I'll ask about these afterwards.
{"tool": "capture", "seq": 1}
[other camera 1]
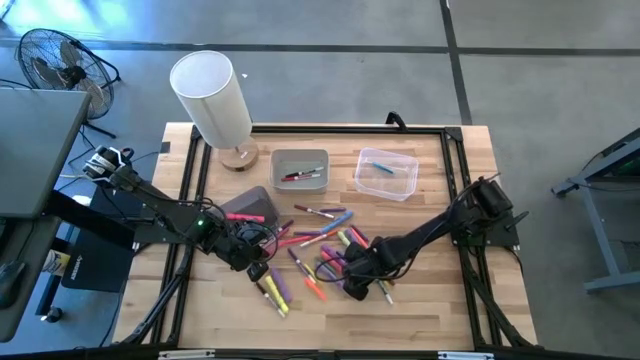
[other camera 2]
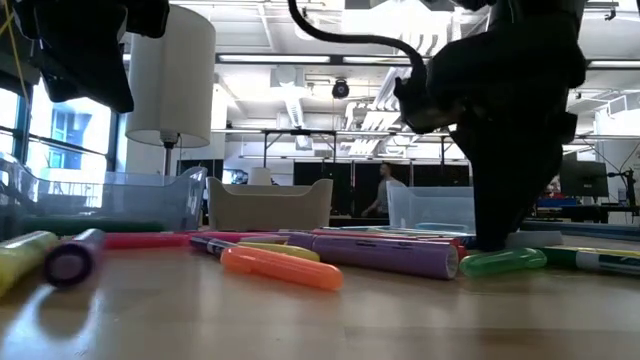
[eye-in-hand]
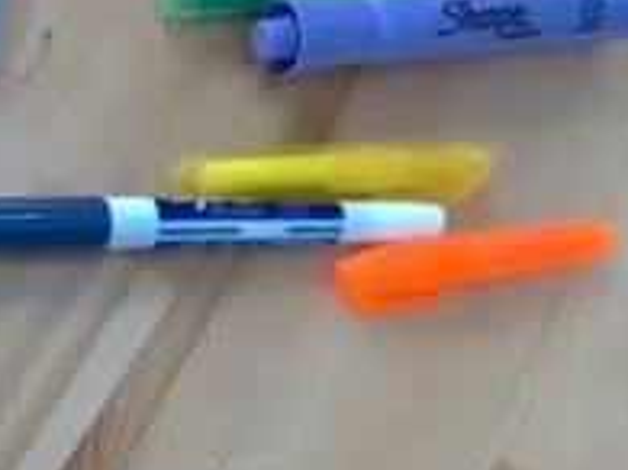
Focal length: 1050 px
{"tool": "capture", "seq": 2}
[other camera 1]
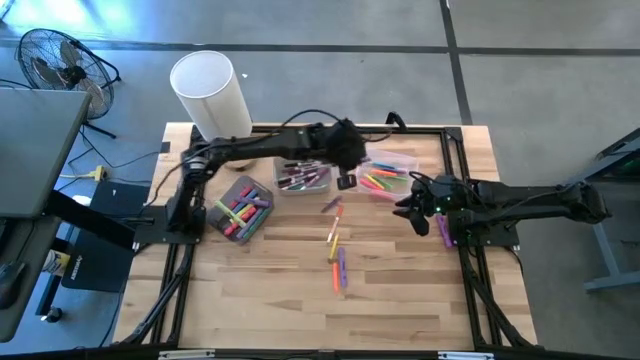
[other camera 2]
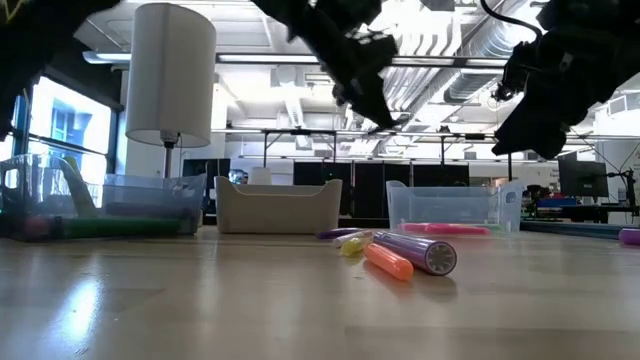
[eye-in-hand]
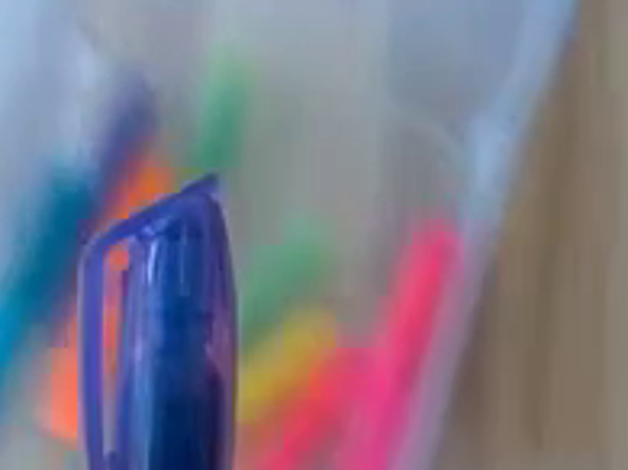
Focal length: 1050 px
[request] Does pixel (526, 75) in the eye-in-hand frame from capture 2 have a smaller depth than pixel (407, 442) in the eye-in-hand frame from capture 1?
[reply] No
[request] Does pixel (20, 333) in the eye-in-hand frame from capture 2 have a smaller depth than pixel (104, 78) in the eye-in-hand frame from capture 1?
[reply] No
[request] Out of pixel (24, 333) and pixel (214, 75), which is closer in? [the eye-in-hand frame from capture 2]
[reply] Pixel (24, 333)
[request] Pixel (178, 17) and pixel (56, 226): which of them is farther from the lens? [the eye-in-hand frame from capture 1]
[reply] Pixel (178, 17)
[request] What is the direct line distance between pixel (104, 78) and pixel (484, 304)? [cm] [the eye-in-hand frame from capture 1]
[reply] 11.3 cm
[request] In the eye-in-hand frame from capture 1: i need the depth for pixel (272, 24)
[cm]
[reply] 25.0 cm
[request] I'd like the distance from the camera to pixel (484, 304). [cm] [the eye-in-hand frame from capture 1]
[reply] 28.1 cm
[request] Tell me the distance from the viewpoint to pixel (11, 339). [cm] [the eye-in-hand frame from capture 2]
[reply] 29.2 cm
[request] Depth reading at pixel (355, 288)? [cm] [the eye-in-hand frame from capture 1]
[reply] 25.5 cm
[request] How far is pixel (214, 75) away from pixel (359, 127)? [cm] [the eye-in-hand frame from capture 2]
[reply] 5.0 cm
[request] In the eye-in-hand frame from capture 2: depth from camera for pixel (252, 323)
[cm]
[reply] 30.3 cm
